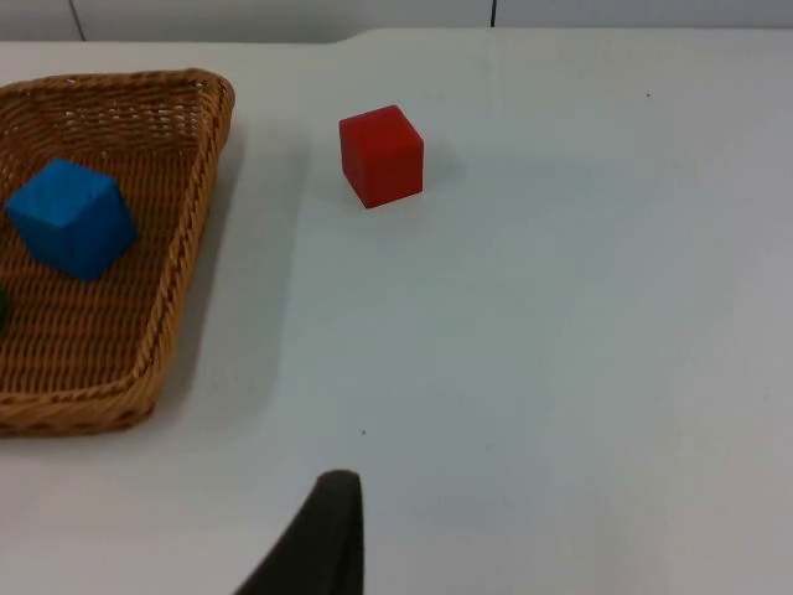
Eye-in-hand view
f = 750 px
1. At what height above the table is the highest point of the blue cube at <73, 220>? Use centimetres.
It reaches 6.8 centimetres.
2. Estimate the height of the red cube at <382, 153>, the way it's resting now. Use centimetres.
It's 4.7 centimetres tall.
